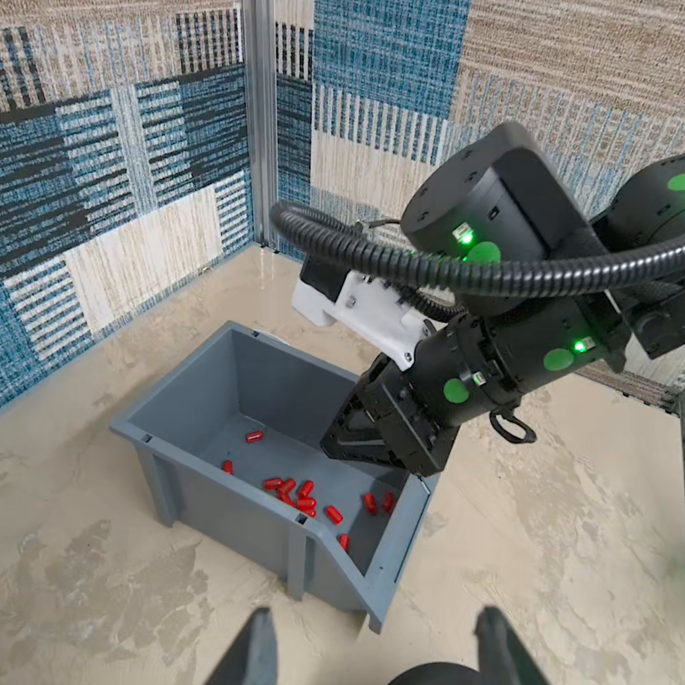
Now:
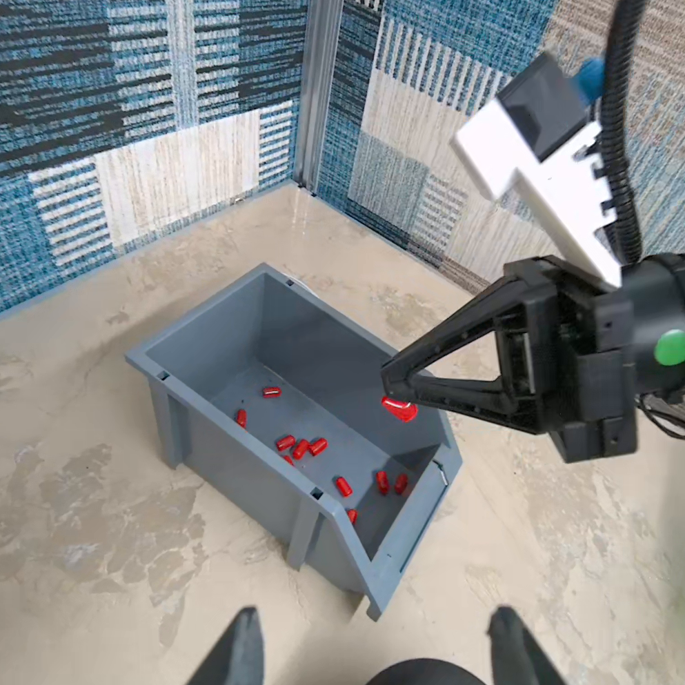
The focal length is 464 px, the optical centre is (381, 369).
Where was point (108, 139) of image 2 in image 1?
[75, 236]
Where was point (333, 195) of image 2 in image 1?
[295, 249]
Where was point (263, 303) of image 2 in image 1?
[235, 358]
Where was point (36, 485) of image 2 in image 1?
[41, 569]
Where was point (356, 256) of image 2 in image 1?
hidden
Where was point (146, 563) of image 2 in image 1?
[155, 626]
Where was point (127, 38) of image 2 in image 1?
[82, 145]
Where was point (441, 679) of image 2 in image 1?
[442, 678]
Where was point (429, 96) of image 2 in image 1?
[367, 145]
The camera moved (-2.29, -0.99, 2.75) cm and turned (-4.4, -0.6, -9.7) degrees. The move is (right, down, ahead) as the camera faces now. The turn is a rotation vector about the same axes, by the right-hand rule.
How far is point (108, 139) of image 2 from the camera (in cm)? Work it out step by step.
Same point in image 1: (75, 236)
Lens distortion: small, but non-square pixels can throw off triangulation
Estimated depth ≈ 50.1 cm
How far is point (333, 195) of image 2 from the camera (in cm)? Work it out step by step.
Same point in image 1: (295, 249)
Lens distortion: small, but non-square pixels can throw off triangulation
Estimated depth ≈ 81.2 cm
